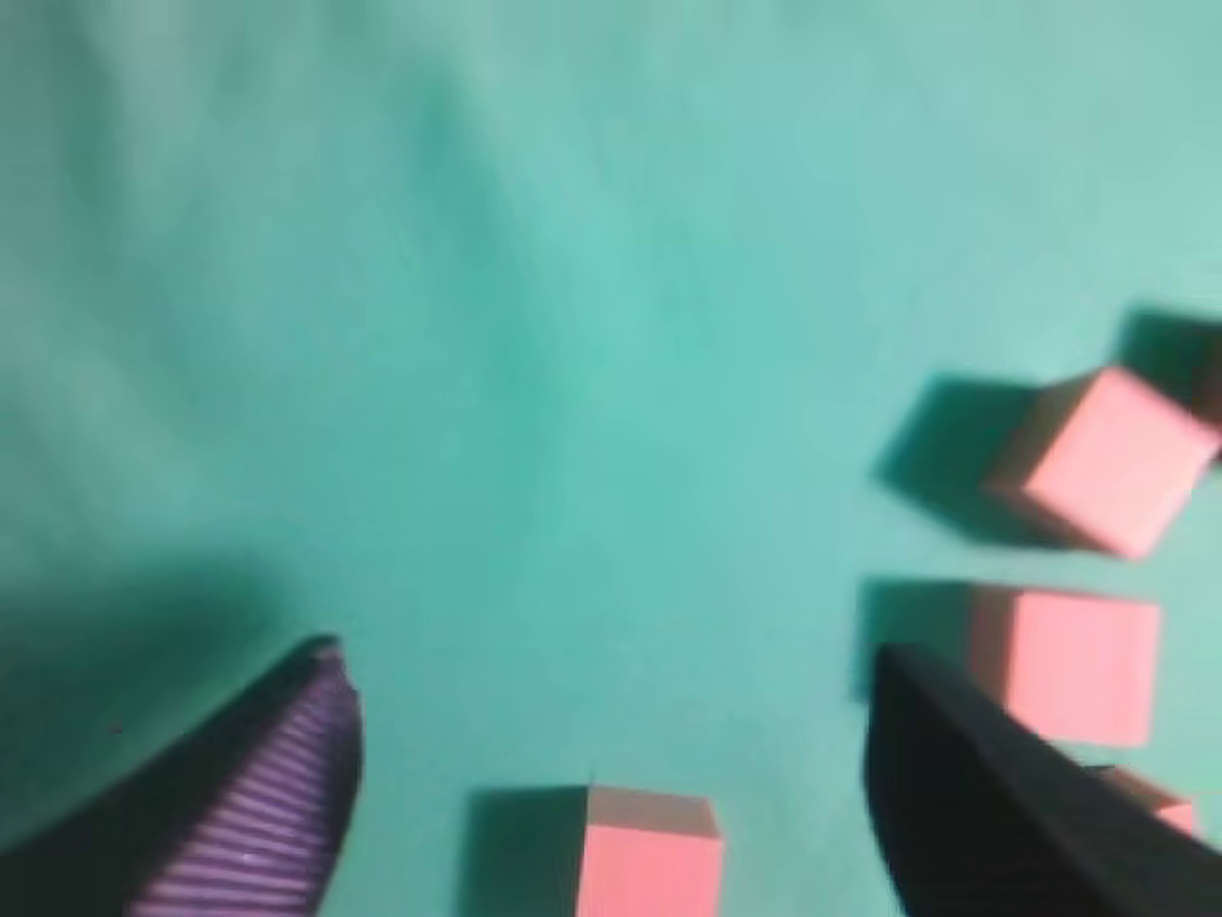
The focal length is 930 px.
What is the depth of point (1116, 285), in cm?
23.0
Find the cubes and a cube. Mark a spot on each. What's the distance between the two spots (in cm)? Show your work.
Cubes: at (1064, 661), depth ≈ 19.7 cm
Cube: at (648, 853), depth ≈ 19.9 cm
Gap across the image ≈ 9.6 cm
Depth gap = 19.9 − 19.7 = 0.2 cm
Total distance = √(gap across the image² + depth gap²) = √(9.6² + 0.2²) = 9.6 cm
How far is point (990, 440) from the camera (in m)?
0.23
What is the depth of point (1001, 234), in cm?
23.1
